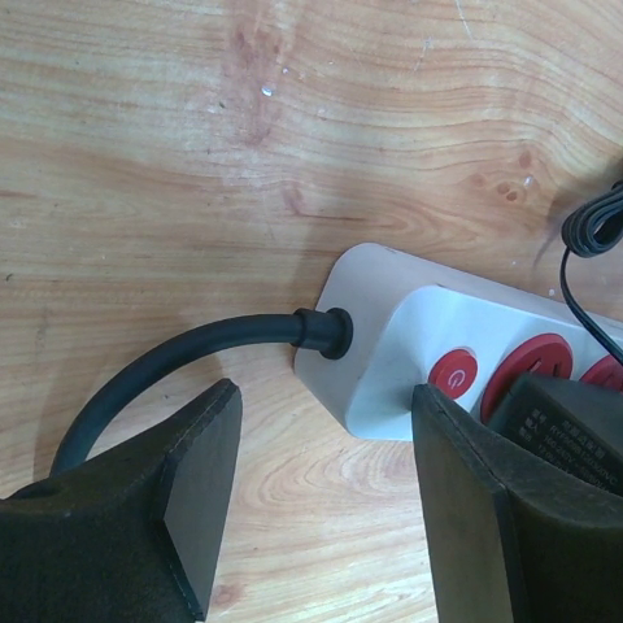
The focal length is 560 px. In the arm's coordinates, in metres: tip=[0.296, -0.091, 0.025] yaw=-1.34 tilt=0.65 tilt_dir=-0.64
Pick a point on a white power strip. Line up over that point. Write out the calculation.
White power strip: pixel (447, 323)
Going straight down, the gripper lands at: (326, 386)
Offset right in the picture ≈ 0.028 m
Offset up in the picture ≈ 0.018 m
Picture right, in the arm's axes = (cos(yaw), sin(yaw)) = (cos(-1.34), sin(-1.34)) = (0.229, -0.973)
Picture up, in the arm's axes = (-sin(yaw), cos(yaw)) = (0.973, 0.229)
Move = offset right × picture right + offset up × picture up = 0.028 × (0.229, -0.973) + 0.018 × (0.973, 0.229) = (0.024, -0.023) m
Target = tip + move = (0.296, -0.091) + (0.024, -0.023) = (0.320, -0.114) m
Length of the move = √(0.024² + (-0.023)²) = 0.033 m
Lined up to begin with (within 0.02 m)? 0.033 ≥ 0.02, so no
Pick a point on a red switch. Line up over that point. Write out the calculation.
Red switch: pixel (451, 377)
Going straight down, the gripper lands at: (326, 386)
Offset right in the picture ≈ 0.031 m
Offset up in the picture ≈ 0.002 m
Picture right, in the arm's axes = (cos(yaw), sin(yaw)) = (cos(-1.34), sin(-1.34)) = (0.229, -0.973)
Picture up, in the arm's axes = (-sin(yaw), cos(yaw)) = (0.973, 0.229)
Move = offset right × picture right + offset up × picture up = 0.031 × (0.229, -0.973) + 0.002 × (0.973, 0.229) = (0.009, -0.030) m
Target = tip + move = (0.296, -0.091) + (0.009, -0.030) = (0.305, -0.121) m
Length of the move = √(0.009² + (-0.030)²) = 0.031 m
Lined up to begin with (within 0.02 m)? 0.031 ≥ 0.02, so no
